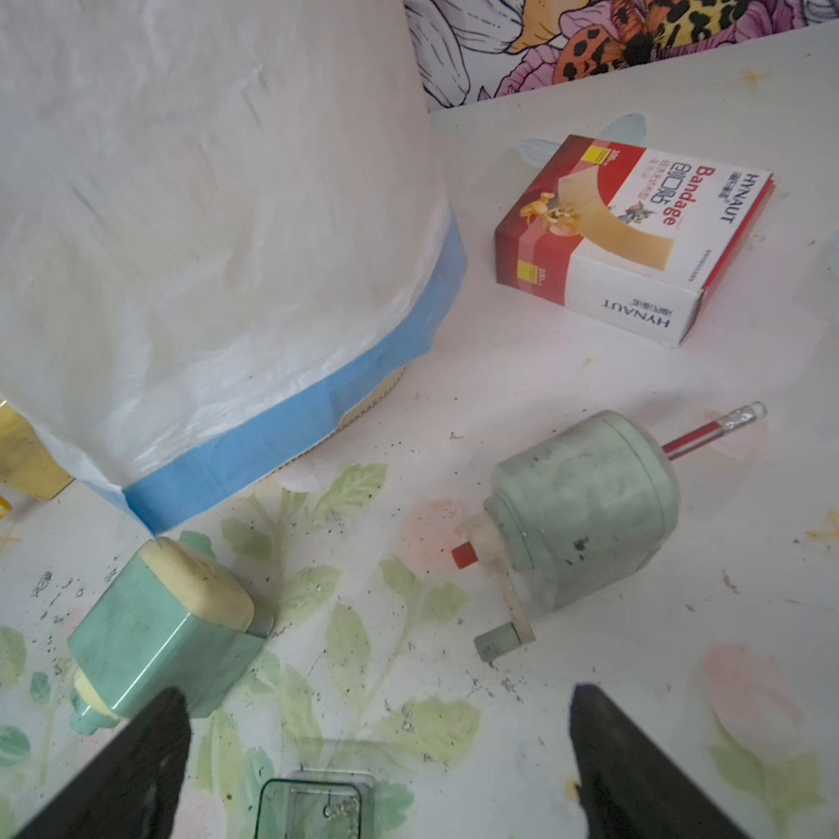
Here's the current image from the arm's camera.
How far does the TCP still need to travel forward to reach the level of the teal pencil sharpener at pixel (169, 633), in m?

Still 0.089 meters.

what's the side-to-side gap from the fingers to the teal pencil sharpener at pixel (169, 633)
Report lengths in m.

Roughly 0.094 meters left for the teal pencil sharpener at pixel (169, 633).

